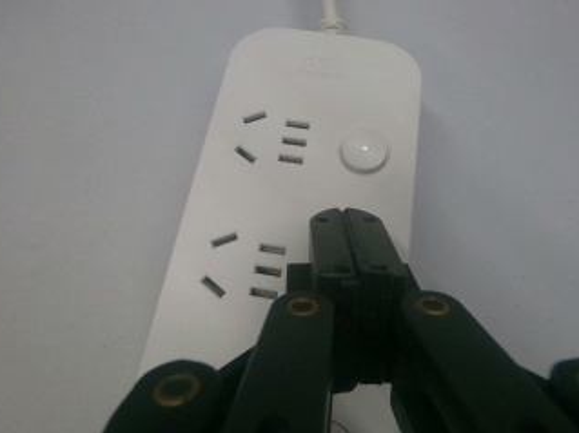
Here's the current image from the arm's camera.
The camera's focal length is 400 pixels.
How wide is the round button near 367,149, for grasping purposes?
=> roughly 14mm
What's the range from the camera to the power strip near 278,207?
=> roughly 116mm
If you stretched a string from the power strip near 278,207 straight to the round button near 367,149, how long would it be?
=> roughly 33mm
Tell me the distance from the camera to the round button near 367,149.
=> roughly 121mm
